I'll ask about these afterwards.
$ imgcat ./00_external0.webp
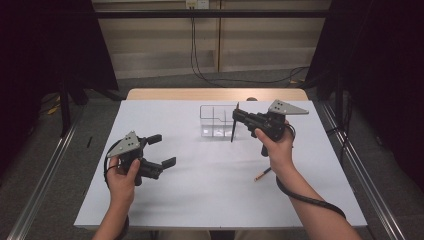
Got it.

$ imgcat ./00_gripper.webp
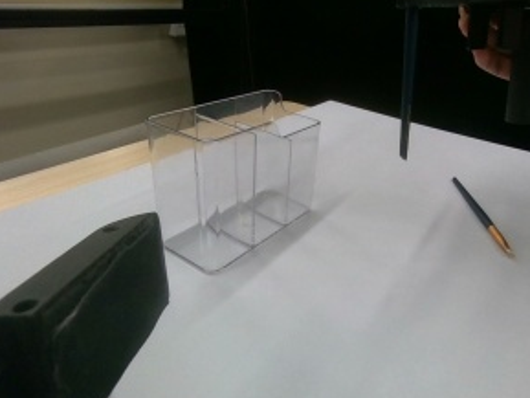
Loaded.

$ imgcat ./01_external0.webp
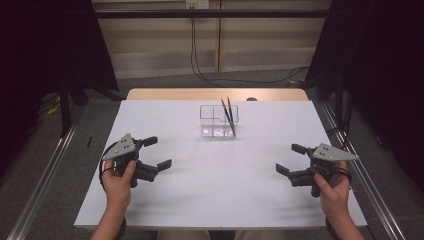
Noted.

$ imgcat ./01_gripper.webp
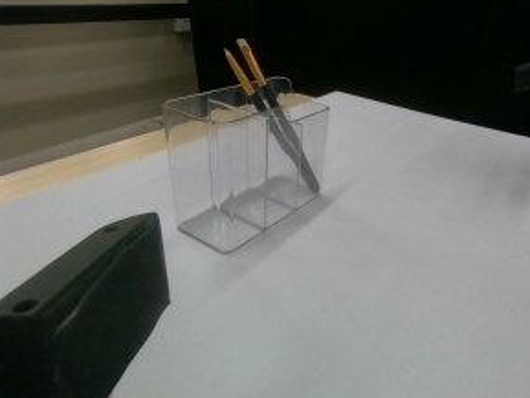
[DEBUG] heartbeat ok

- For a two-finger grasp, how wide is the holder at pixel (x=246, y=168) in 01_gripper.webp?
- 13.1 cm wide.
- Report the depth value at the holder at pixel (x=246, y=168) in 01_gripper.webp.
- About 27.3 cm from the camera.
